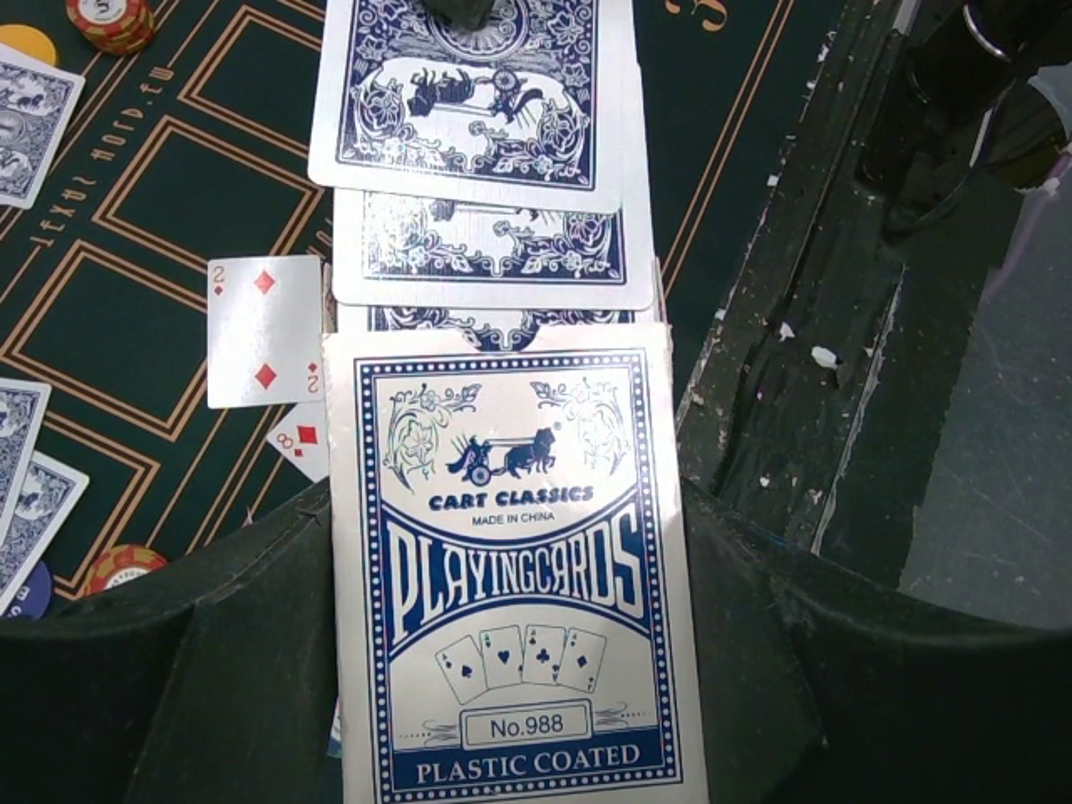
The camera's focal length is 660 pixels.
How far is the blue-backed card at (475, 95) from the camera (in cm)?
13.2
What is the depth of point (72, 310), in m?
0.361
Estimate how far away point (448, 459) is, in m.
0.118
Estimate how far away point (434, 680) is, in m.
0.061
